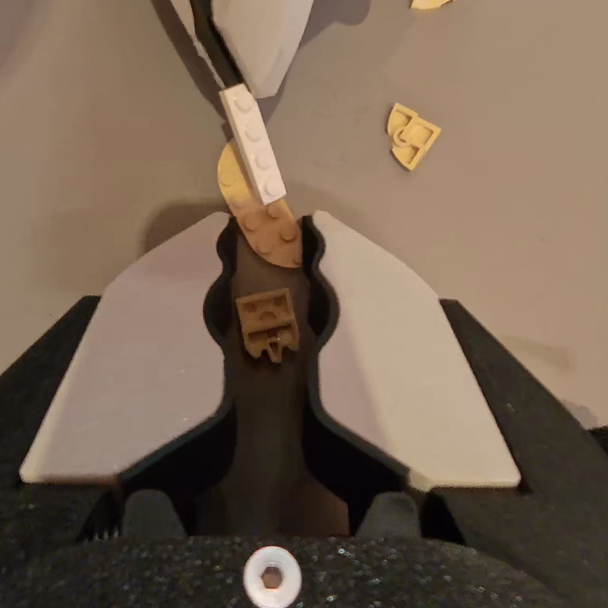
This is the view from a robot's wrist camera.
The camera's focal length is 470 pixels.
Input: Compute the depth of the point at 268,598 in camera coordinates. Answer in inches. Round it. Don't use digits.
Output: Two inches
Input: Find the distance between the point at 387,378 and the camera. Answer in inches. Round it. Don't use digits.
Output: Three inches
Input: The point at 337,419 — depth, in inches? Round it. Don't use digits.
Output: Three inches
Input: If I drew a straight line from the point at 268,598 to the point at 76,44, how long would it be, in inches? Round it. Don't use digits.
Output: Six inches
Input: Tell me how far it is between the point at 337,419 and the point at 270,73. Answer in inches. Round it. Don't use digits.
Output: Three inches
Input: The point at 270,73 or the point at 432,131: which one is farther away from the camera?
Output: The point at 432,131
